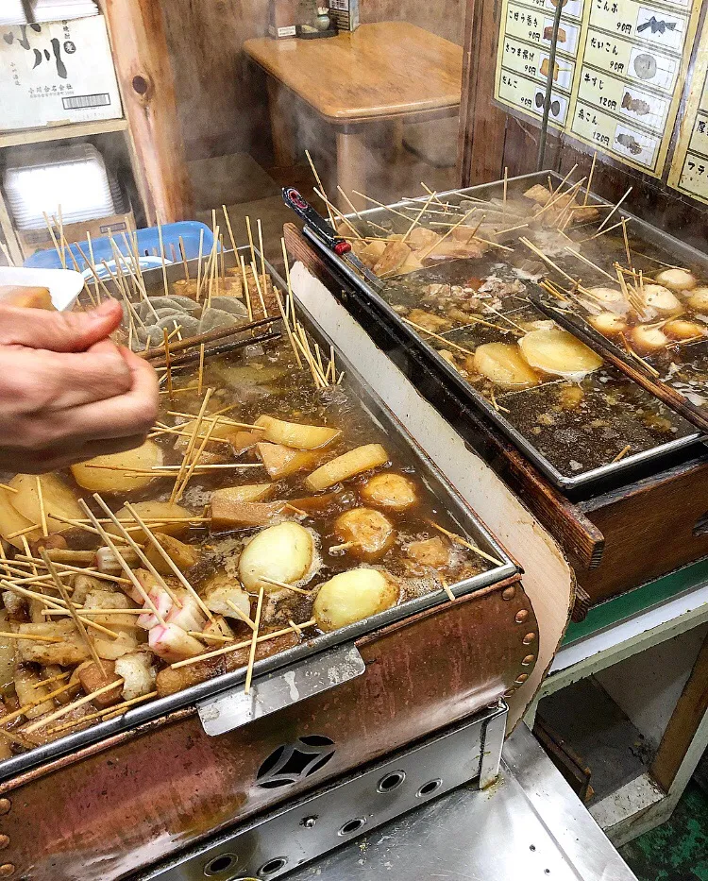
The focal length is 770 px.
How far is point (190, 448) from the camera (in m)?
0.693
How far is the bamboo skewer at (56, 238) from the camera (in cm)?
98.1
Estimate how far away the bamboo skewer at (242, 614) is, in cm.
53.8
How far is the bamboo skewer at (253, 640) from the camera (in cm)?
49.4
